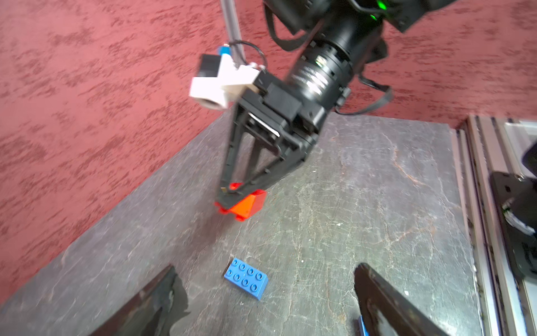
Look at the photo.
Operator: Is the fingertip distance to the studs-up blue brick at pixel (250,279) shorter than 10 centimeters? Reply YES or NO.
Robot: NO
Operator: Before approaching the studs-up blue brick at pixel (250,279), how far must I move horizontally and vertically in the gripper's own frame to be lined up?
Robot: 2.5 centimeters left, 19.0 centimeters down
